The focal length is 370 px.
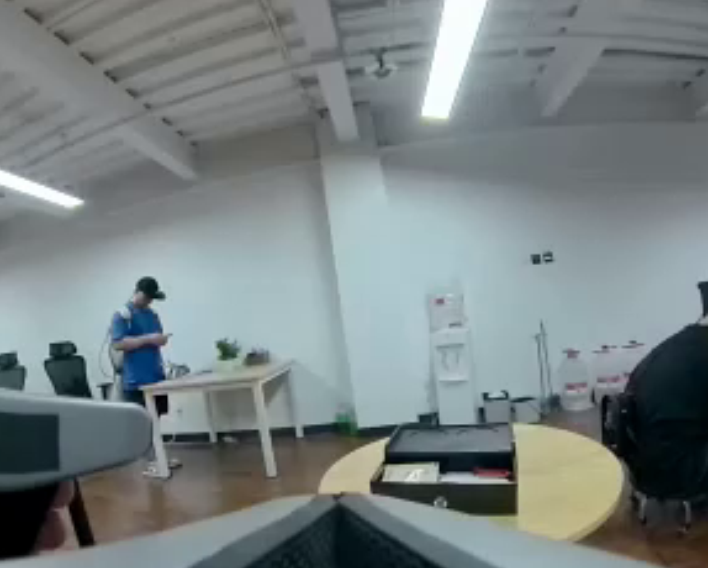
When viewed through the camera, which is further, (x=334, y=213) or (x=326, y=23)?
(x=334, y=213)

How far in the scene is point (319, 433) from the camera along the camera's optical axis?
3279mm

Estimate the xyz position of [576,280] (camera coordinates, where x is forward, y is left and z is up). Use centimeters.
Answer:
(311.0, -199.3, 5.8)

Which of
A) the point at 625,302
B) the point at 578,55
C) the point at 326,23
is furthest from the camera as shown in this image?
the point at 625,302

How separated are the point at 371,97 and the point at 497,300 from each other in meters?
2.13

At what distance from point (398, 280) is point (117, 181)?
3.27 metres

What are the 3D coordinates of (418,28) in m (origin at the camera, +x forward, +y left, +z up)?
(2.354, -0.457, 1.782)

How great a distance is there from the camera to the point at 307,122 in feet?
11.49

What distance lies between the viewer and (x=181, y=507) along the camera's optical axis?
196.2cm

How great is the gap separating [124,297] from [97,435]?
4.21 metres

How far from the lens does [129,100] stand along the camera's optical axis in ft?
7.97

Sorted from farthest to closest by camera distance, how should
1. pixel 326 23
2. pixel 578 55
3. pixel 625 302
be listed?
pixel 625 302 → pixel 578 55 → pixel 326 23

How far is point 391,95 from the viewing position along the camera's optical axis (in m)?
3.26

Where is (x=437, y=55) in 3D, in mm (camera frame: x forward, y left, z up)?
(1908, -470, 1267)

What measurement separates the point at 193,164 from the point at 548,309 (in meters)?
3.65

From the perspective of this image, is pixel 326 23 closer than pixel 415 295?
Yes

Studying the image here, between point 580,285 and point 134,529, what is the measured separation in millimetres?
3862

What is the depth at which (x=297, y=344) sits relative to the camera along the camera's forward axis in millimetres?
3383

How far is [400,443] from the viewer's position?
2.254 ft

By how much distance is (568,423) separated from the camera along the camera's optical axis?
102.27 inches

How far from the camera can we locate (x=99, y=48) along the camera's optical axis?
1927 mm

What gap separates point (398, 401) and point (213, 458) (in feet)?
5.49
